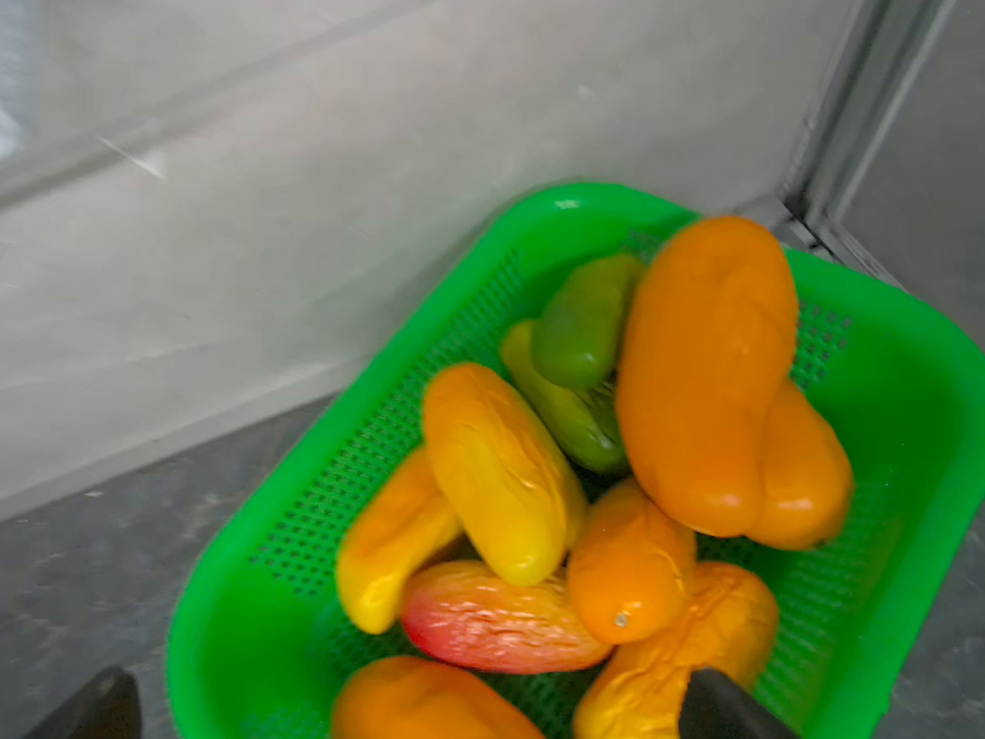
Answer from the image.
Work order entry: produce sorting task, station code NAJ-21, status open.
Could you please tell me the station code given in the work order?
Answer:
Station code NAJ-21
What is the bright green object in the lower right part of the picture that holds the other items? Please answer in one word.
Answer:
Basket
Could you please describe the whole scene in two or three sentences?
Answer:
A bright green plastic basket with perforated sides sits on a mottled grey surface and holds a pile of smooth and wrinkled elongated items that look like peppers or similar produce, mostly orange and yellow, with a couple of green ones and one reddish one. Behind it is a pale, scuffed wall or panel, with a metallic-looking corner strip at the upper right. Dark, blurred shapes, probably the gripper's fingers, show at the bottom edge.
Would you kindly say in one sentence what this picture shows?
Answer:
The picture shows a collection of orange, yellow, green and reddish pepper-like items in a green plastic basket next to a pale wall.
How far must the jaws travel forward to reach the level of the green basket at x=211, y=609? (Unit: cm) Format: JSON
Answer:
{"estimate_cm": 14.8}
What's the horizontal offset of the green basket at x=211, y=609 from the tool tip in this view? (Unit: cm) Format: JSON Positive means left.
Answer:
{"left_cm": 11.1}
